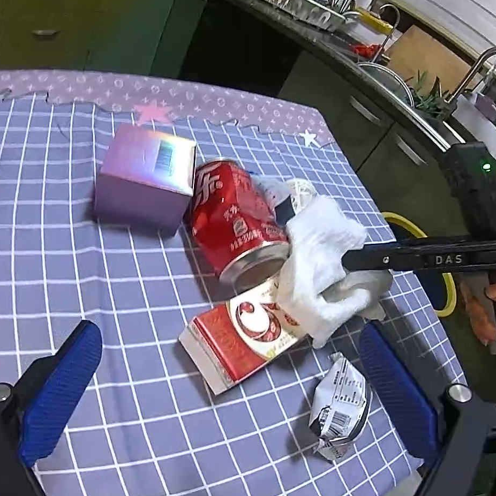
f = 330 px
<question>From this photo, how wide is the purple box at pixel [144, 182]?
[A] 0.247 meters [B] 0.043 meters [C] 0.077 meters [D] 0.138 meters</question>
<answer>C</answer>
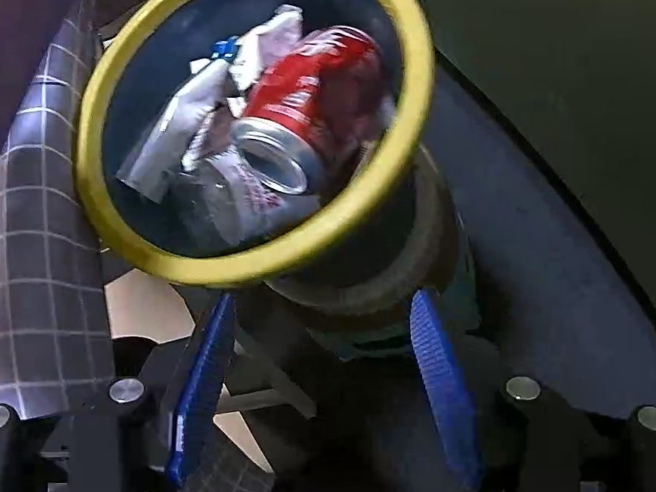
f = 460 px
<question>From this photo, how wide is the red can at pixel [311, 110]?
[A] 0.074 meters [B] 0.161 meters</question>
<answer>A</answer>
